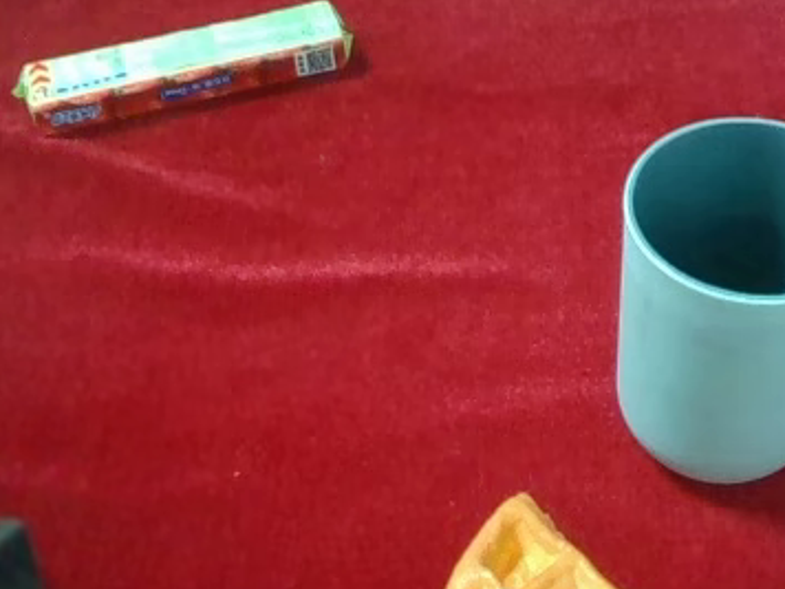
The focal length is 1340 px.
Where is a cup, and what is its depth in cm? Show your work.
Position in the image: (750, 217)
Endpoints: (742, 479), (759, 117)
Size in pixels = √((759 - 742)² + (479 - 117)²) = 362 px
Physical size ≈ 11.3 cm
Depth = focal length × physical size / size in pixels = 1340 × 11.3 / 362 = 41.8 cm
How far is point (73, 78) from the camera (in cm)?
54.3
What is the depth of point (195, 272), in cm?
49.6
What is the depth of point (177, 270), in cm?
49.7
